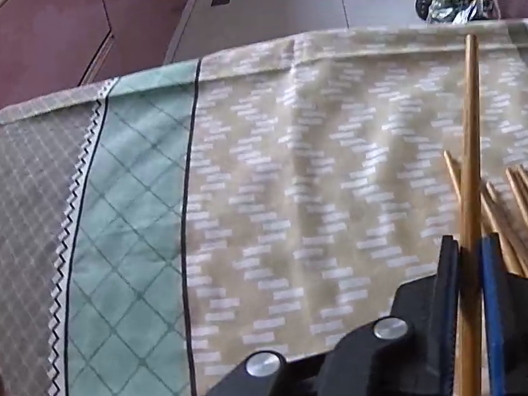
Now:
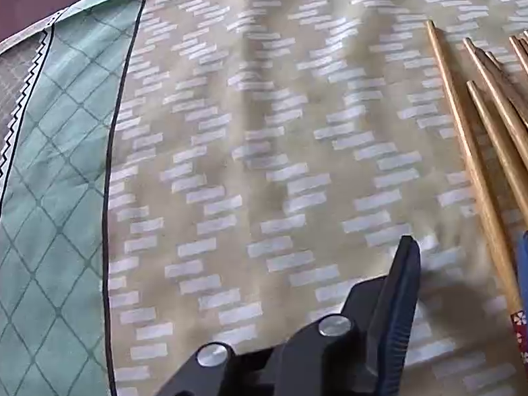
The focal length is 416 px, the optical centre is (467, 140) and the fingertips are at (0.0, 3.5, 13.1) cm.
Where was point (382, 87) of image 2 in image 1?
[407, 209]
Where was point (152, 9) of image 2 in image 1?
[205, 106]
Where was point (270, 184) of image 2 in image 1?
[325, 281]
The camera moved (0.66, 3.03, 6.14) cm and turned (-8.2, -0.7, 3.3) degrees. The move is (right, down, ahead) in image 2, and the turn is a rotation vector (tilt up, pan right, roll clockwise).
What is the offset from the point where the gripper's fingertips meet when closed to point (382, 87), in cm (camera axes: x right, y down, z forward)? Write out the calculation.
Same point in image 1: (407, 209)
Lens distortion: small
Corrected for the turn = (407, 209) rotated by (8.2, 0.7, -3.3) degrees = (415, 152)
Disparity in y = 152 - 87 = 65 px
Pixels from centre = 152 - 140 = 12 px
Depth = (focal length * move down - pixels from centre * move ahead) / disparity = (416 * 3.03 - 12 * 6.14) / 65 = (1260.48 - 73.68) / 65 = 1186.8 / 65 = 18.3 cm
Right of the camera = (x - centre x) * depth / focal length = (382 - 467) * 18.3 / 416 = -3.7 cm
Down from the camera = (y - centre y) * depth / focal length = (87 - 140) * 18.3 / 416 = -2.3 cm
From the fingertips = (right, down, depth) - fingertips = (-3.7, -2.3, 18.3) - (0.0, 3.5, 13.1) = (-3.7, -5.8, 5.2) cm
Between the fingers? no
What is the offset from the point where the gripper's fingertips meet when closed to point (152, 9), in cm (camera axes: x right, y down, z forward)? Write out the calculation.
Same point in image 1: (205, 106)
Lens distortion: too large to triangulate
Estimated depth: about 19.3 cm
Right of the camera: about -19.6 cm
Down from the camera: about -8.1 cm
From the fingertips = (right, down, depth) - fingertips = (-19.6, -8.1, 19.3) - (0.0, 3.5, 13.1) = (-19.6, -11.6, 6.2) cm
Between the fingers? no
